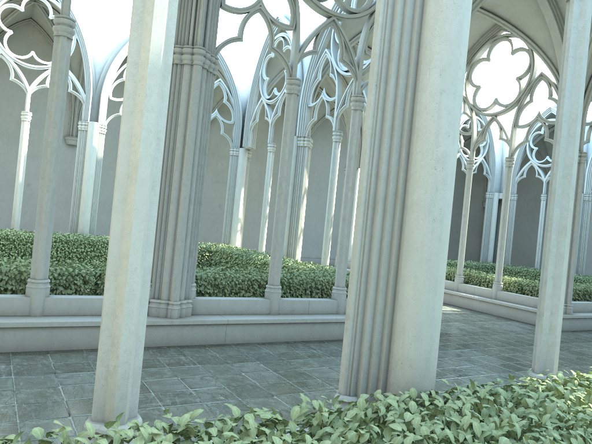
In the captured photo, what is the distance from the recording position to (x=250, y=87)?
1744cm

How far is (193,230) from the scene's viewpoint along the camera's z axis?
7.24m

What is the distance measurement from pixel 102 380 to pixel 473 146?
45.0 ft

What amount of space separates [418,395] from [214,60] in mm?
5743

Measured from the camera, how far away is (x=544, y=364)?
4056mm

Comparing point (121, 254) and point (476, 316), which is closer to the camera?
point (121, 254)

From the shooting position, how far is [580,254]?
2000 centimetres

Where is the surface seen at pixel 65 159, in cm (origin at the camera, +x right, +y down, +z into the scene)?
(-810, -220, 1798)

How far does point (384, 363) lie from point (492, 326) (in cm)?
902

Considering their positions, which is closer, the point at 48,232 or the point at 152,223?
the point at 152,223

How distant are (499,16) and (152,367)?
11.4 metres

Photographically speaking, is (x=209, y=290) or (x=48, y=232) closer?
(x=48, y=232)

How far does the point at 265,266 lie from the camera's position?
40.9ft

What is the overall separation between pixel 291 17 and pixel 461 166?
22.0 m

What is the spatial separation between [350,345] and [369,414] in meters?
0.60

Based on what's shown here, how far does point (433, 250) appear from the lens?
9.68 ft

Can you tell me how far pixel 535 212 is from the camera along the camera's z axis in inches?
1043

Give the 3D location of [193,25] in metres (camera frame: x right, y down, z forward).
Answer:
(-1.41, -2.71, 7.08)

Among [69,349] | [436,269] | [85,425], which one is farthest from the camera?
[69,349]

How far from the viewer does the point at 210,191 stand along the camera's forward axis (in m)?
20.8

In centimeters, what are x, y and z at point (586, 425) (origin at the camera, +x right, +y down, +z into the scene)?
(170, 119, 299)

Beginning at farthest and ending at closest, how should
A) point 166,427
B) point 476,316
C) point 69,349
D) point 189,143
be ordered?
1. point 476,316
2. point 189,143
3. point 69,349
4. point 166,427

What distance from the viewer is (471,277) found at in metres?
14.5
